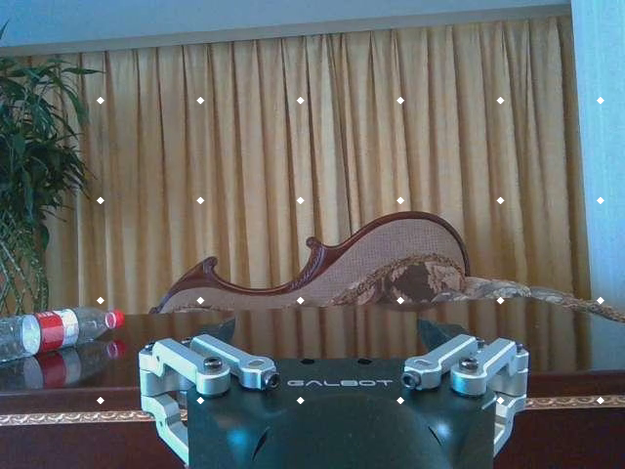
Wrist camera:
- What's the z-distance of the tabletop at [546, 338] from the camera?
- 0.53 m.
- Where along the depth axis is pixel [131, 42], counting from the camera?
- 2.47 m.
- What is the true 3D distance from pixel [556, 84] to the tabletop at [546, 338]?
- 2.58 m.
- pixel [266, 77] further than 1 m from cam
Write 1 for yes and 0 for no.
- 1
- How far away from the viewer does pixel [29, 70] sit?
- 1.95 m.
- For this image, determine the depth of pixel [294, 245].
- 2.51 m.
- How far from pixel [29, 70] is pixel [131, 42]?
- 0.73 m.
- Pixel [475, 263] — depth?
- 2.45 m.
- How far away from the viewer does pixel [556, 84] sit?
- 2.46 m.
